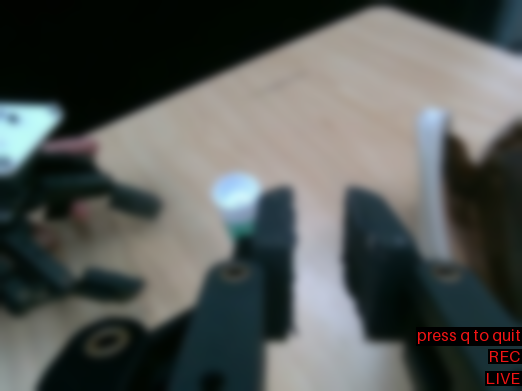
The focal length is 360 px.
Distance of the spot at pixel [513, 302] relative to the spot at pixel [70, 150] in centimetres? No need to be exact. 32 centimeters
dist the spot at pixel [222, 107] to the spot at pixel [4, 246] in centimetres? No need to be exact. 25 centimeters
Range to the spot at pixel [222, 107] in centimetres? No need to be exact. 41 centimeters
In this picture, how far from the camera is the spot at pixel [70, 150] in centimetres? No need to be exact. 29 centimeters
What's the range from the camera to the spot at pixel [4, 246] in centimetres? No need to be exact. 22 centimeters
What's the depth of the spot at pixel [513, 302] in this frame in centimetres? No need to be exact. 18 centimeters
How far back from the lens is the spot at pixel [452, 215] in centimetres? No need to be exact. 26 centimeters
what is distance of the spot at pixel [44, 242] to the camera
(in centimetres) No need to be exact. 28 centimeters
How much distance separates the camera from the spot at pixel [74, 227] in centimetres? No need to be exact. 33 centimeters
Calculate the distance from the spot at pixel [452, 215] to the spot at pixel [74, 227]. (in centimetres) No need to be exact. 32 centimeters
